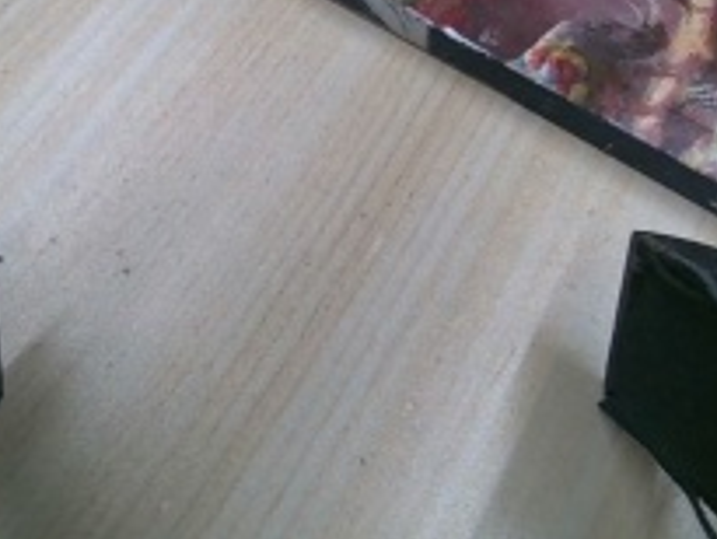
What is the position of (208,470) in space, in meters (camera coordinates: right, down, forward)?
(-0.019, 0.026, 0.096)

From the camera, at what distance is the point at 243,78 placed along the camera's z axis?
12.3 centimetres

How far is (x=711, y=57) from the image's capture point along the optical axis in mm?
129

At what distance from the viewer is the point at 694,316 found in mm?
82

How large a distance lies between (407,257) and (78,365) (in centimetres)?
4.9

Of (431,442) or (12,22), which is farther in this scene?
(12,22)

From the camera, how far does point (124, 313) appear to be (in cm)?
10.3

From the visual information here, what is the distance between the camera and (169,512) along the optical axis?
9.3 centimetres

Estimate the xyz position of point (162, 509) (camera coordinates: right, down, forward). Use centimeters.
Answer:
(-2.4, 3.0, 9.3)

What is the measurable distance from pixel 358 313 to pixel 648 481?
0.042m

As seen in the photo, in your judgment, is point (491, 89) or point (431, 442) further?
point (491, 89)

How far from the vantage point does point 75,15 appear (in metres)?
0.125

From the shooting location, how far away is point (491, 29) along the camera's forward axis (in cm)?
12.7

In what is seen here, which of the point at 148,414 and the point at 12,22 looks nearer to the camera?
the point at 148,414

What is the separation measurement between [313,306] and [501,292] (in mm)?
27

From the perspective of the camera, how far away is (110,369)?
0.326 feet

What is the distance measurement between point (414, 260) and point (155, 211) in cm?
3.9

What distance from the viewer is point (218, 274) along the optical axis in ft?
0.353

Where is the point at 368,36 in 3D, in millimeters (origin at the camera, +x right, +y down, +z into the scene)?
(1, -40, 131)

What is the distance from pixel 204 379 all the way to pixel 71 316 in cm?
2.1

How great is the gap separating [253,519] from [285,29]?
0.080 m
